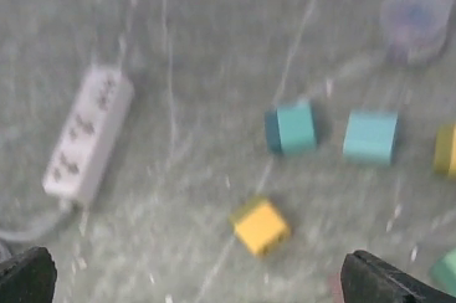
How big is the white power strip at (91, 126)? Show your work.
True size ~ 16.1 cm
Endpoints: (64, 199), (114, 69)
Apparent size = sqrt((114 - 64)**2 + (199 - 69)**2) = 139 px
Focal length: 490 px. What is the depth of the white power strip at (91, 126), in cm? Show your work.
Depth = focal length * true size / apparent size = 490 * 16.1 / 139 = 56.8 cm
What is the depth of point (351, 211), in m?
0.44
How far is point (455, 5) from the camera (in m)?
0.48
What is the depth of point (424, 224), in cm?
41.9
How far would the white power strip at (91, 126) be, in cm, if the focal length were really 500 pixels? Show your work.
Depth = focal length * true size / apparent size = 500 * 16.1 / 139 = 57.9 cm
